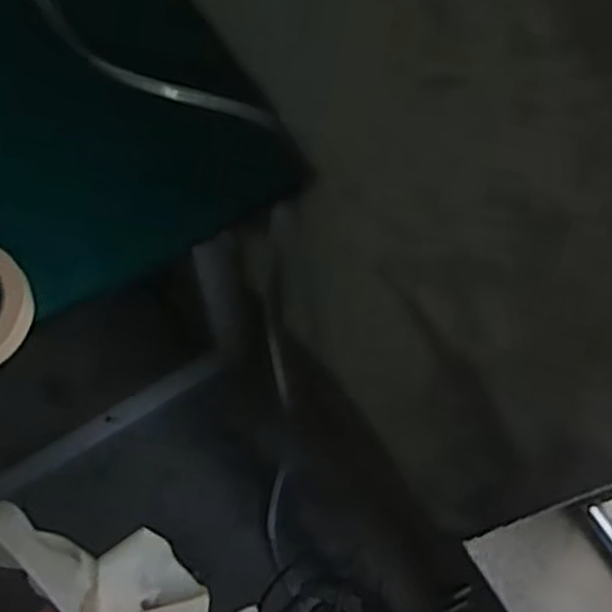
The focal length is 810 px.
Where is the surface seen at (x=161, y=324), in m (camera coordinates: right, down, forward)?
(-0.259, 0.033, 1.444)

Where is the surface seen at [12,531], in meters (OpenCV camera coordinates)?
(-0.156, 0.120, 0.429)

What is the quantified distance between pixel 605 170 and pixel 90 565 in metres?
0.329

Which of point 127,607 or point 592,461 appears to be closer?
point 127,607

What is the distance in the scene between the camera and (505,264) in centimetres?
51.1

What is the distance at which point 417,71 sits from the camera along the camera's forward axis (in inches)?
18.58

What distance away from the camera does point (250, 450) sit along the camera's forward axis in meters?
1.294

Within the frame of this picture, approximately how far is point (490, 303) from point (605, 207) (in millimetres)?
199

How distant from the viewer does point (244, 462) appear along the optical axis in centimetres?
130.3

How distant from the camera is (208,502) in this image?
1328 mm

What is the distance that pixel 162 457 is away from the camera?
1337mm

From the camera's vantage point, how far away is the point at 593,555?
3.280 ft

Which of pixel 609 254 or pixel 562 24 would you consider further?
pixel 609 254

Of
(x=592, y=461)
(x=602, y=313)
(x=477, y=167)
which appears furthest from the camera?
(x=592, y=461)

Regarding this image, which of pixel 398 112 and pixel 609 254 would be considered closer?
pixel 609 254

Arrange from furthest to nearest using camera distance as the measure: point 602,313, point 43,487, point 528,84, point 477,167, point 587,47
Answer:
point 43,487
point 477,167
point 602,313
point 528,84
point 587,47

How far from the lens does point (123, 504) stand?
1330mm

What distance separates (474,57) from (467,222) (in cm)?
13.7

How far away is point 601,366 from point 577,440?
10.7cm

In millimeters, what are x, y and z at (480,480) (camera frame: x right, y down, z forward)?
(178, 178, 830)

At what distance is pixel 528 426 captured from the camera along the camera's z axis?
2.012 ft

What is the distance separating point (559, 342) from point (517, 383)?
0.350 ft

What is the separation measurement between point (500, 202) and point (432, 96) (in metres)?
0.074
